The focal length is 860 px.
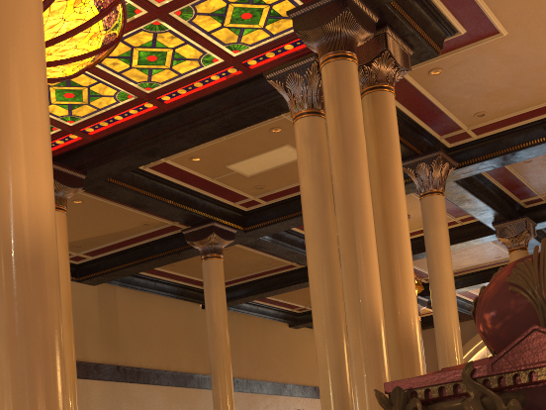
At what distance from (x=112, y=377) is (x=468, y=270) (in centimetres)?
869

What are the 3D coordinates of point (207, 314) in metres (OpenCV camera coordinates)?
(-1.07, 1.77, 14.11)

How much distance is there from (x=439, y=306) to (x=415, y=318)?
352 cm

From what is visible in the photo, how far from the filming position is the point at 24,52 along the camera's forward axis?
4.89m

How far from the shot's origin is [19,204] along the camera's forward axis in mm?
4583

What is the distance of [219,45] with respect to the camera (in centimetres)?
985

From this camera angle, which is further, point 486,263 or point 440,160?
point 486,263

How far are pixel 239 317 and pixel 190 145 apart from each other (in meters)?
10.4

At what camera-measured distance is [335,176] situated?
826cm

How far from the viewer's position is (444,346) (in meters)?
11.7

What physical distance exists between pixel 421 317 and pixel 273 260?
8.48 meters

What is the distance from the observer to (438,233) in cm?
1219

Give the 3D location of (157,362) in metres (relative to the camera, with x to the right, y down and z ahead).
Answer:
(-2.45, 3.33, 18.27)

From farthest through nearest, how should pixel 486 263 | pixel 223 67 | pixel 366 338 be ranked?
pixel 486 263 → pixel 223 67 → pixel 366 338

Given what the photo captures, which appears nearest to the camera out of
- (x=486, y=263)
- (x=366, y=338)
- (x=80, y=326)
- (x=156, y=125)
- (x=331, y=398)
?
(x=366, y=338)

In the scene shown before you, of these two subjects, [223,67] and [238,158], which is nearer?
[223,67]

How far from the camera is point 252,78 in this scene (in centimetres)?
1054

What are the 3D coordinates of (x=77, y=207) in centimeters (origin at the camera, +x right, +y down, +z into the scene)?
(-308, 8, 1407)

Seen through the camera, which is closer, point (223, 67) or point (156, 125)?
point (223, 67)

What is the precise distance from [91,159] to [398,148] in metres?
4.61

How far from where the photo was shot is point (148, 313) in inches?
728

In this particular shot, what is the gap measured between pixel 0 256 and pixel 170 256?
37.7 feet

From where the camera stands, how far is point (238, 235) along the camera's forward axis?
15143 millimetres
